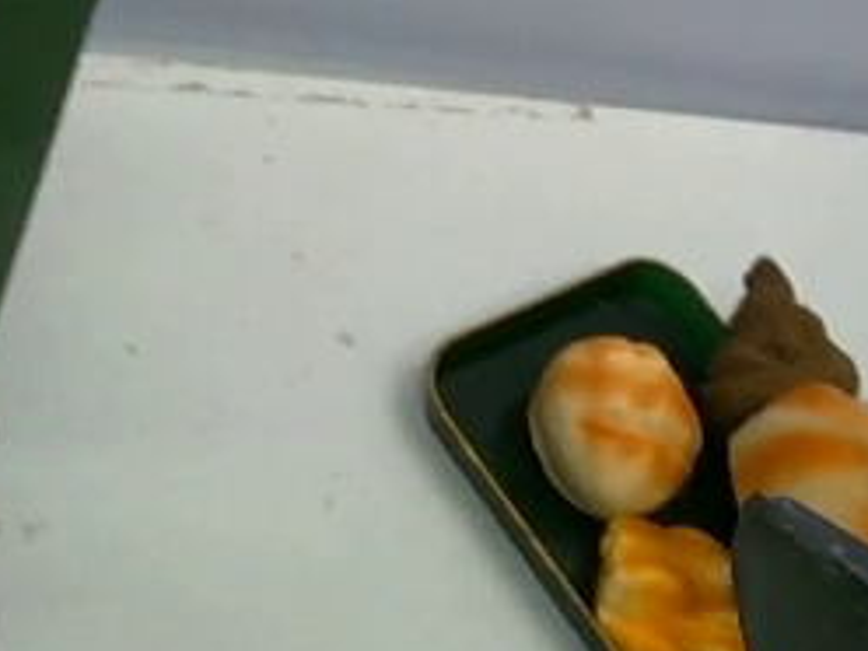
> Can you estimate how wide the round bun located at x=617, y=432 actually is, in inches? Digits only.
2.7
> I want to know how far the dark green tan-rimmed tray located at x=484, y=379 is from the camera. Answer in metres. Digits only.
0.622
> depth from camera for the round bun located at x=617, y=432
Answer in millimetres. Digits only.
578
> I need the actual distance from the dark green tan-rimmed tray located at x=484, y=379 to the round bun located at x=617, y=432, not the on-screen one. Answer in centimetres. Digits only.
7.3
